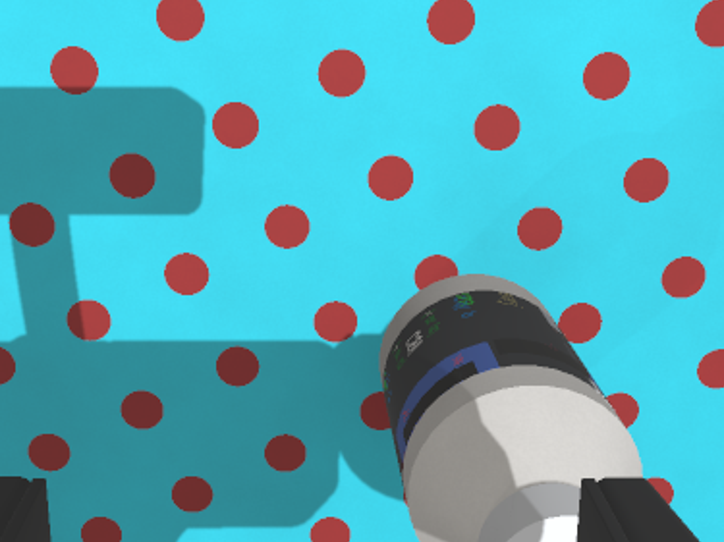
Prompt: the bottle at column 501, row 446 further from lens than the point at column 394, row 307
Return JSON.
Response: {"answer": false}

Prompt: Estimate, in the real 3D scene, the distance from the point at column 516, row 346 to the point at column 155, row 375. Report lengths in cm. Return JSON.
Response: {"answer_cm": 11.6}

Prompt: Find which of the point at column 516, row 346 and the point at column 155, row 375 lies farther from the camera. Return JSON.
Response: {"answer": "point at column 155, row 375"}

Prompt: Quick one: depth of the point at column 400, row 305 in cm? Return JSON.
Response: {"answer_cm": 32.0}

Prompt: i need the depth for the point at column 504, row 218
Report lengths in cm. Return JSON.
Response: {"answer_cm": 31.4}

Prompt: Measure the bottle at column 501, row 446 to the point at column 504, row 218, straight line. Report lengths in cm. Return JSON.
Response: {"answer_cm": 9.6}

